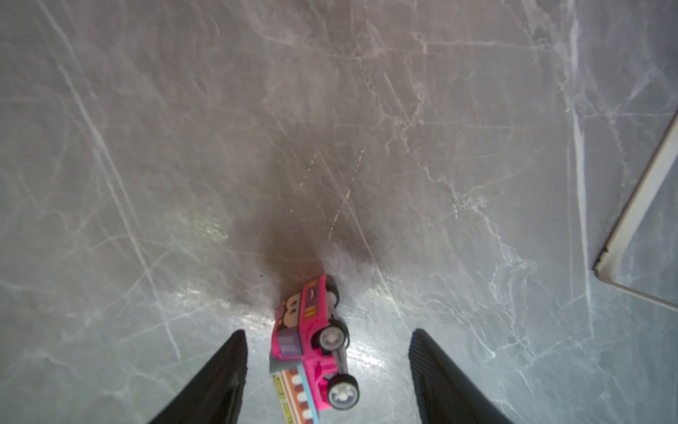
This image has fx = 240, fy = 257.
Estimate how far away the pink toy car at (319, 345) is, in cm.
9.8
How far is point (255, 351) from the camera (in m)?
0.12
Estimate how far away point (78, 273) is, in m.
0.10
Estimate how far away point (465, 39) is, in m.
0.10
